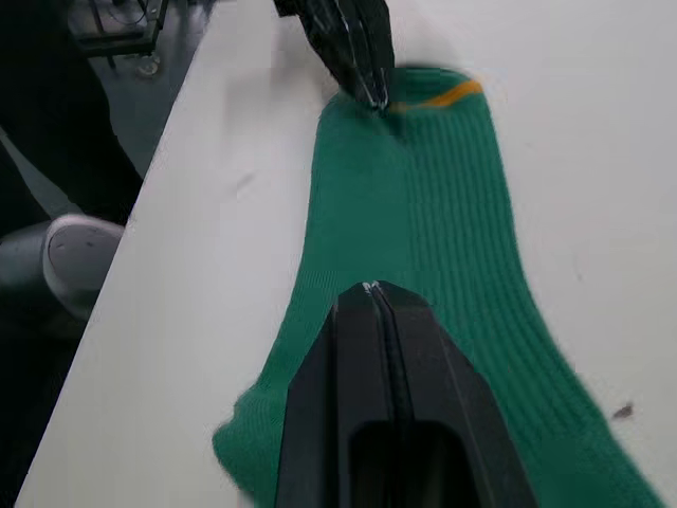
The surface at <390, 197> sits 16.5 centimeters from the camera.
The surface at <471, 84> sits 20.6 centimeters from the camera.
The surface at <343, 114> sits 19.5 centimeters from the camera.
